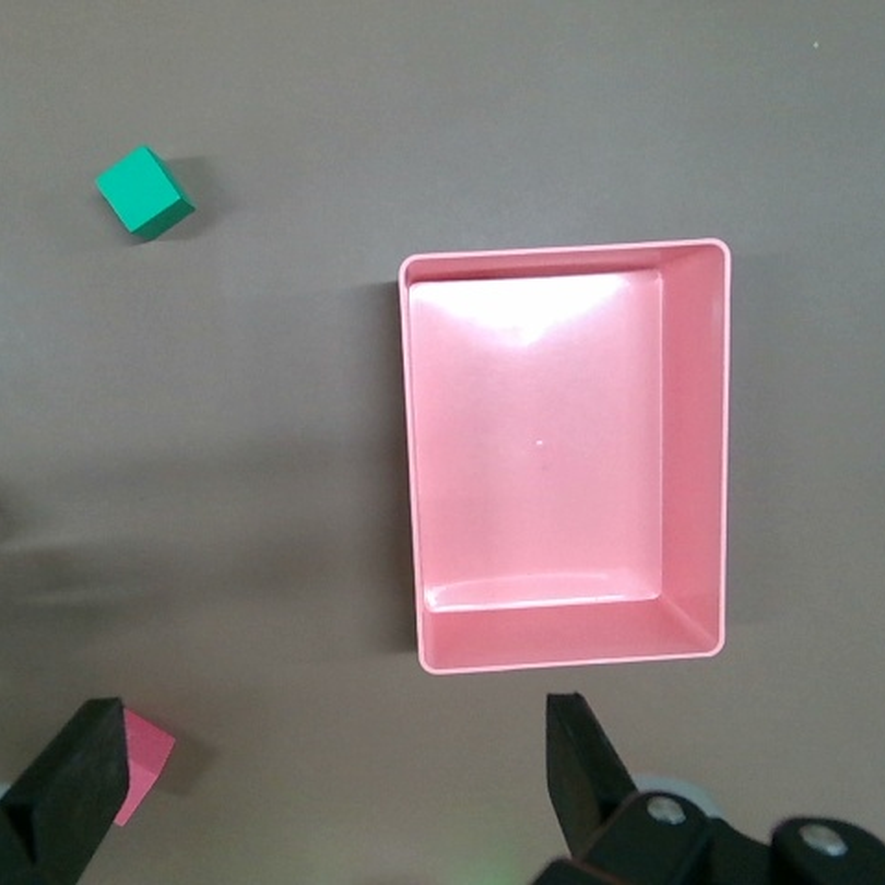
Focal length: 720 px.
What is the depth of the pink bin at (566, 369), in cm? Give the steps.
True size ≈ 25.6 cm
Edges: (409, 464), (726, 448)
Size in pixels = sqrt((726 - 409)^2 + (464 - 448)^2) = 317 px
Distance from the camera = focal length * true size / size in pixels = 720 * 25.6 / 317 = 58.1 cm
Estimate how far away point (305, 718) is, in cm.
67.1
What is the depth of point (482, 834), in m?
0.693
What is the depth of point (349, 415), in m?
0.625
